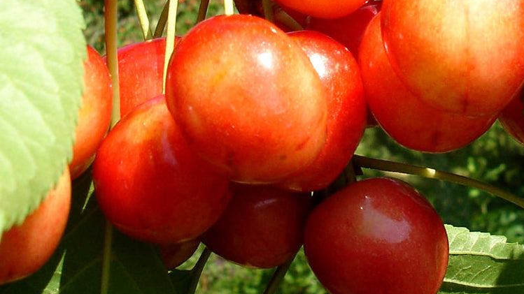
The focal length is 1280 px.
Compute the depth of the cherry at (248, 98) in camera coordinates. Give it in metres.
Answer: 0.162
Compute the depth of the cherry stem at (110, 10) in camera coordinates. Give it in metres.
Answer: 0.180
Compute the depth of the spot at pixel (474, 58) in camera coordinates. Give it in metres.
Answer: 0.162
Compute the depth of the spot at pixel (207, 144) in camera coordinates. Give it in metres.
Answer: 0.164
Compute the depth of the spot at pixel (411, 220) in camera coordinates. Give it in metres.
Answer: 0.191
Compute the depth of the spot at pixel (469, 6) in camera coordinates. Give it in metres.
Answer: 0.163
